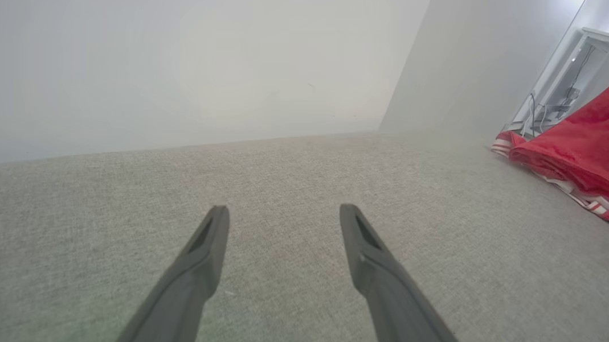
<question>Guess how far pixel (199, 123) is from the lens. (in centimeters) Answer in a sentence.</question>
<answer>I'd say 42.4 centimeters.</answer>
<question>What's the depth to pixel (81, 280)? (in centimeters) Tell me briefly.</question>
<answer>Roughly 12.1 centimeters.</answer>
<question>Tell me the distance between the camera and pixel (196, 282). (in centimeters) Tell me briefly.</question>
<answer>7.3 centimeters or so.</answer>
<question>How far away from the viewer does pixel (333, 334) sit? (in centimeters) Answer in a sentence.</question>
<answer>It's about 12.3 centimeters away.</answer>
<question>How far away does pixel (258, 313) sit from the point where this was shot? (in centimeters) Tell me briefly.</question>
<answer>Somewhere near 12.4 centimeters.</answer>
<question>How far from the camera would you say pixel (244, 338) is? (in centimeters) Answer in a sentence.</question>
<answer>It's 11.5 centimeters away.</answer>
